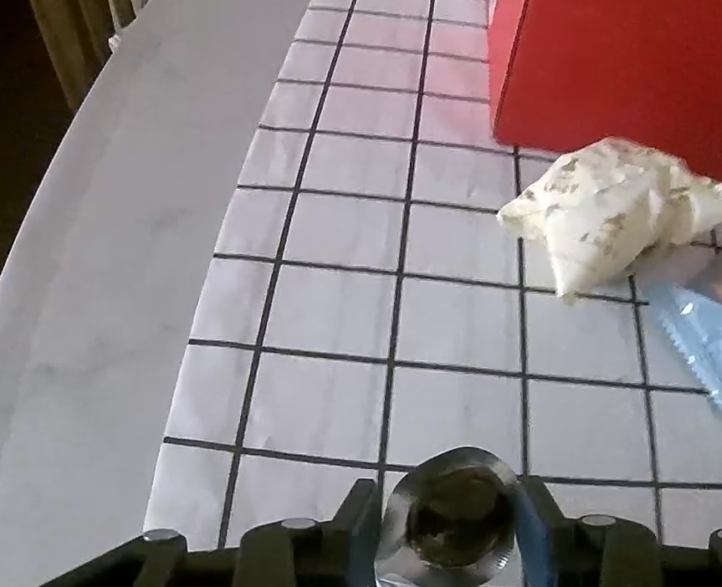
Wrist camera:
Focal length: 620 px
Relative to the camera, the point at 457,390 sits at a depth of 21.5 centimetres.
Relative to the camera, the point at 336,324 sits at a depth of 23.0 centimetres.
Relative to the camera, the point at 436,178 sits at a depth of 27.3 centimetres.
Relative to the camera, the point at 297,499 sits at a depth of 19.2 centimetres.
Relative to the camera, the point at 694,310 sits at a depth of 21.3 centimetres.
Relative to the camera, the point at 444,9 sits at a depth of 36.0 centimetres.
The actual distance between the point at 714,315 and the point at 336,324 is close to 14.3 centimetres.
